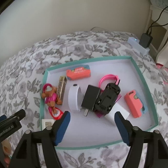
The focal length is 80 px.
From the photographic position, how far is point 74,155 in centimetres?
13.3

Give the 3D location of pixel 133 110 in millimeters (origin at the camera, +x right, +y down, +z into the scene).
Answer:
(117, 61, 156)

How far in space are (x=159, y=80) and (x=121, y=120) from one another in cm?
27.2

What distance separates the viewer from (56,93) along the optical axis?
0.20m

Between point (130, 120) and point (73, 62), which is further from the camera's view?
point (73, 62)

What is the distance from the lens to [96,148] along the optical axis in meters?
0.14

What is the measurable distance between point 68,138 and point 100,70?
8.33 inches

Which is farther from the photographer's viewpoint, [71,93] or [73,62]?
[73,62]

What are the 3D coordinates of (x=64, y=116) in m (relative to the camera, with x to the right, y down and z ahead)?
(-0.025, 0.040, 0.093)

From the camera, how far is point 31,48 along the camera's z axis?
16.77 inches

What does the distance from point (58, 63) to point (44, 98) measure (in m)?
0.15

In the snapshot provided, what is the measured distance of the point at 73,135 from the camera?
0.16 metres

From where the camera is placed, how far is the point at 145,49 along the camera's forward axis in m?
0.25

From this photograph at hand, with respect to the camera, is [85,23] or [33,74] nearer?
[33,74]

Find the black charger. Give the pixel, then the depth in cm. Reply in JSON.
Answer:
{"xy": [90, 97], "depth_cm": 16.0}

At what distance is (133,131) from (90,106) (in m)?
0.10

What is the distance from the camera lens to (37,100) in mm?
222

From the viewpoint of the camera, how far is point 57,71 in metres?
0.25

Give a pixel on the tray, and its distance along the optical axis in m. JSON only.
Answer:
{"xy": [143, 80], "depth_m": 0.180}

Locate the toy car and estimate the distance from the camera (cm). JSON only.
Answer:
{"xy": [107, 98], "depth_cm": 15.5}
